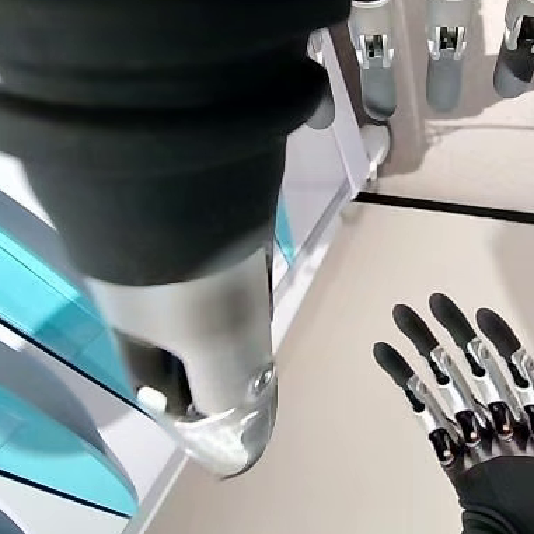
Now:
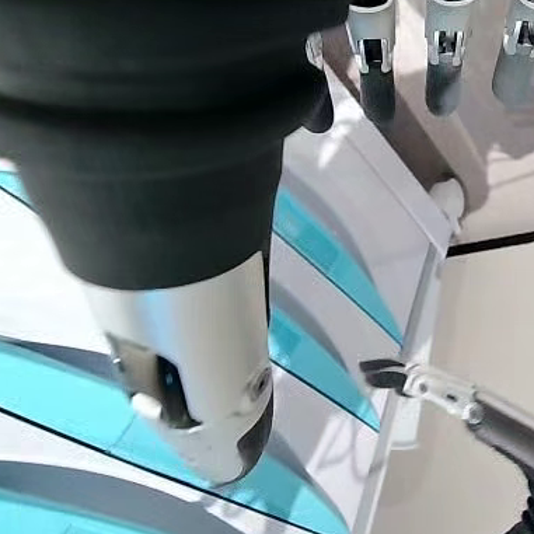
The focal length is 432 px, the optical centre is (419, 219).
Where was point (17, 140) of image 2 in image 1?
on the gripper
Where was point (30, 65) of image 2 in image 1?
on the gripper
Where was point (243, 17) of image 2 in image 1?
on the gripper
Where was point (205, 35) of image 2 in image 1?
on the gripper
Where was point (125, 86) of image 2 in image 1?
on the gripper
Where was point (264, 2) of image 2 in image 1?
on the gripper
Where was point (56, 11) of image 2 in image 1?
on the gripper
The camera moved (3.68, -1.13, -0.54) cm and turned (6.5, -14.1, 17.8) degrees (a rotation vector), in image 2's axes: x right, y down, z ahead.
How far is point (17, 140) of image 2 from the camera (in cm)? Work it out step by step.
Match in image 1: it moves with the camera, so can't triangulate
Estimated depth ≈ 4.9 cm
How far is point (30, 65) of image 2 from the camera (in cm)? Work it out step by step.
Match in image 1: it moves with the camera, so can't triangulate
Estimated depth ≈ 4.5 cm
